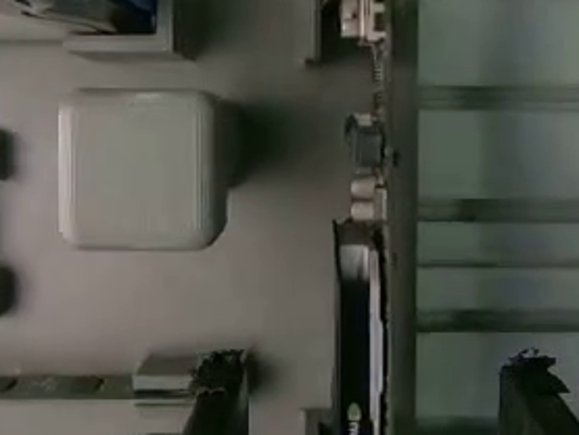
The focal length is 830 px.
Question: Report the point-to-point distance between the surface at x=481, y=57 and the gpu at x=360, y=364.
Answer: about 12.5 cm

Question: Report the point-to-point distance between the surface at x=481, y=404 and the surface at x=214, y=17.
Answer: about 16.7 cm

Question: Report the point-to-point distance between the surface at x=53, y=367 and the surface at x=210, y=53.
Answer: about 12.2 cm

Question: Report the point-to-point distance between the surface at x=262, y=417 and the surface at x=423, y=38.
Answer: about 14.4 cm

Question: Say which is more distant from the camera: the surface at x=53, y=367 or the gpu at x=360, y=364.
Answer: the surface at x=53, y=367

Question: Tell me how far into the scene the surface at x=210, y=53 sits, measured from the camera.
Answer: about 28.1 cm

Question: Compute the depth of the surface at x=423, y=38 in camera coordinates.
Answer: about 28.3 cm

